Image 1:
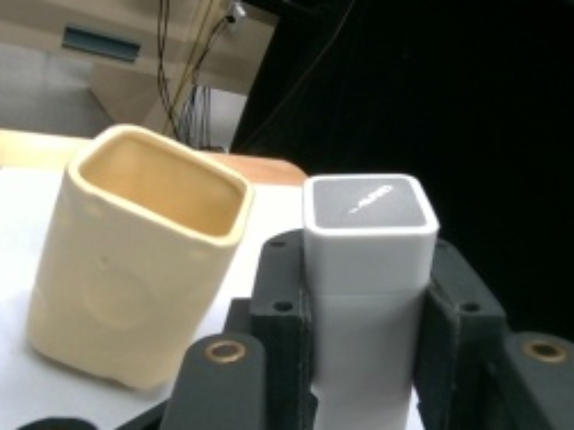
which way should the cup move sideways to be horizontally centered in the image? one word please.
right
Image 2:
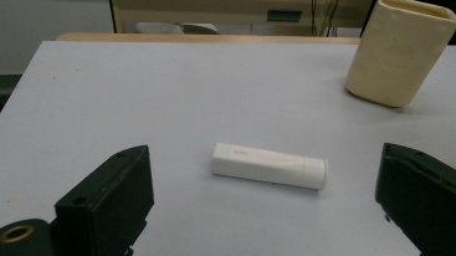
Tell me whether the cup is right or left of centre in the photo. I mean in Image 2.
right
